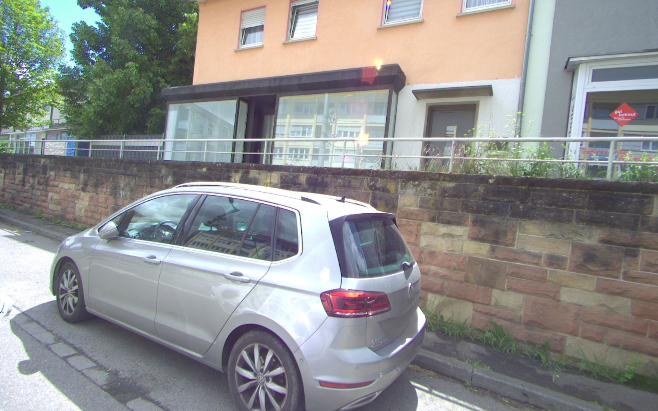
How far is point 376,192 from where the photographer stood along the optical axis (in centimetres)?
460

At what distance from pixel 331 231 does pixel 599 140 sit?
311 centimetres

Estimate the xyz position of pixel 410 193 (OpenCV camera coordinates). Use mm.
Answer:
(1032, -265, 4376)

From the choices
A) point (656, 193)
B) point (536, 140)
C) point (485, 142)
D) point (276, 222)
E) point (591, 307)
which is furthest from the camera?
point (485, 142)

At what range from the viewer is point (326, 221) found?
2341 millimetres

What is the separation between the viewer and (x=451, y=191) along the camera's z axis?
411cm

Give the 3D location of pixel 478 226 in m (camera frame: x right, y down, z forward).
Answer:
(1.71, 0.13, 3.91)

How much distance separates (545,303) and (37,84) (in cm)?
2636

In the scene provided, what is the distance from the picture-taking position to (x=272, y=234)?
248cm

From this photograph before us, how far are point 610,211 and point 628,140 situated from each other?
2.37 ft

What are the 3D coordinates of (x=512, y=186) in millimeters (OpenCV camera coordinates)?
(2047, -301, 3798)

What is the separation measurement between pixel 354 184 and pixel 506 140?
6.36 ft

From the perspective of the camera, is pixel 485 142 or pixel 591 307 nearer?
pixel 591 307

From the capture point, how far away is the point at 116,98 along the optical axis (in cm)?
1321

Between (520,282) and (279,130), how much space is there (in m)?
7.65

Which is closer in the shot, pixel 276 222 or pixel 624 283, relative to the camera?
pixel 276 222

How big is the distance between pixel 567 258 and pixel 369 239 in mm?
2474

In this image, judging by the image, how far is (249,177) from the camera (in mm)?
5816

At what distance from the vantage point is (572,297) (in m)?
3.48

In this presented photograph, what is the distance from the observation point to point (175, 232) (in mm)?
2872

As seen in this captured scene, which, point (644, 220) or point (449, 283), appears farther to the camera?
point (449, 283)

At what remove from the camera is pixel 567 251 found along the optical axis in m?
3.51

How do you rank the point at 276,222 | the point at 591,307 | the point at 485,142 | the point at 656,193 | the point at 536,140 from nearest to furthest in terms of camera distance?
the point at 276,222, the point at 656,193, the point at 591,307, the point at 536,140, the point at 485,142
